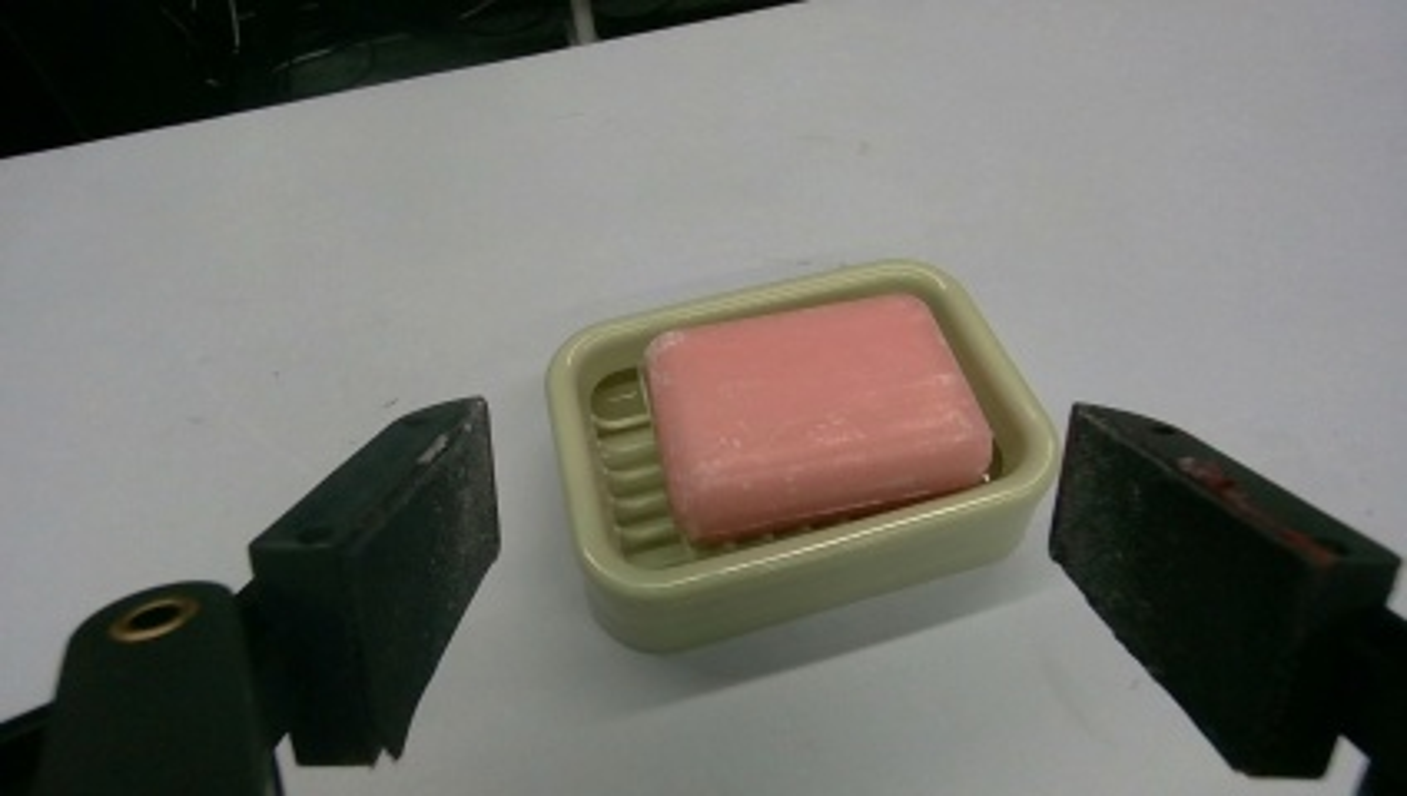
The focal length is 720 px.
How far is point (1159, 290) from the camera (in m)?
0.25
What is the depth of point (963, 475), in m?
0.17
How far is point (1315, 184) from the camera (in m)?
0.28
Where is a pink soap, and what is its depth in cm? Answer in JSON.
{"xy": [814, 402], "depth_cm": 17.1}
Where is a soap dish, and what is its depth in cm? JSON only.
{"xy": [681, 595], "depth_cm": 16.0}
